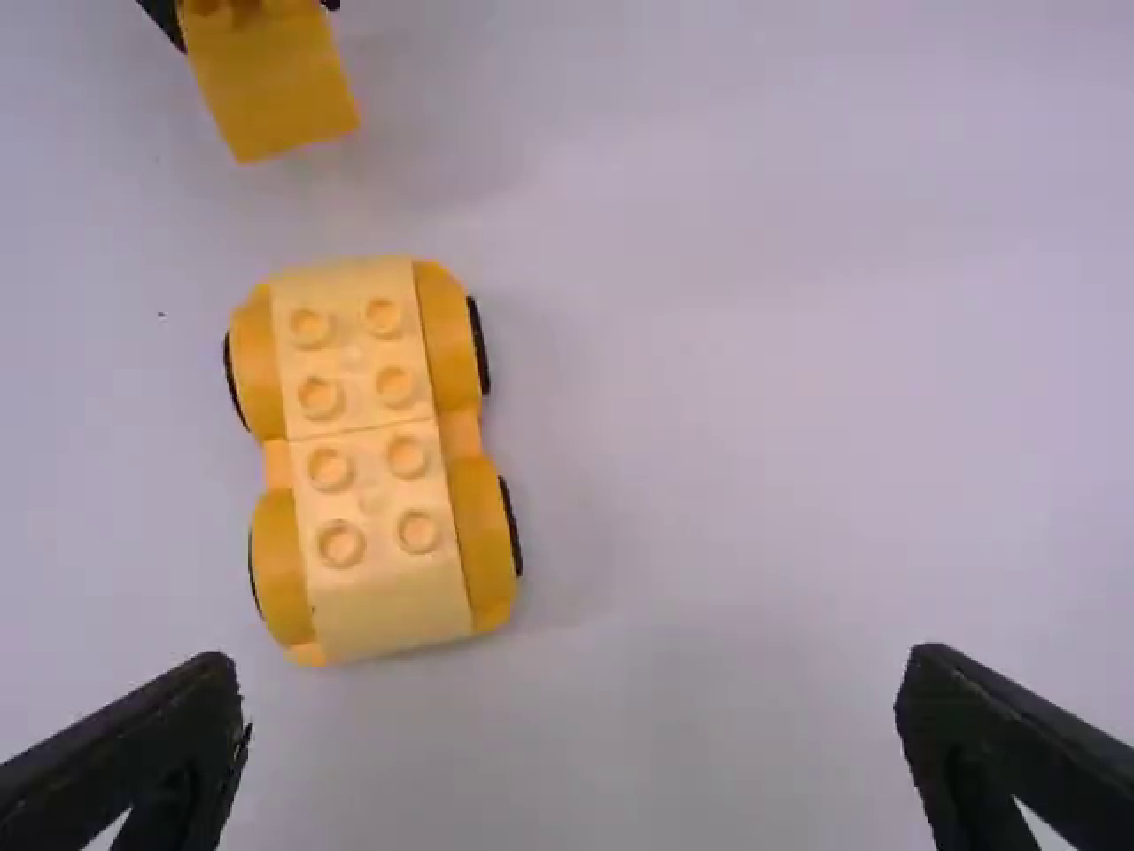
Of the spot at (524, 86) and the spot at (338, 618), the spot at (338, 618) is higher.
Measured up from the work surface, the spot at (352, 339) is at 1.5 inches.
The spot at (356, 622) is 1.2 inches above the work surface.
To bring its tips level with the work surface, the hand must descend 3.5 inches.
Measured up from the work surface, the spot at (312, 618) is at 1.3 inches.
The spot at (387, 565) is 1.5 inches above the work surface.
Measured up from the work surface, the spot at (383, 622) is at 1.2 inches.
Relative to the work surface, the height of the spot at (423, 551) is 1.6 inches.
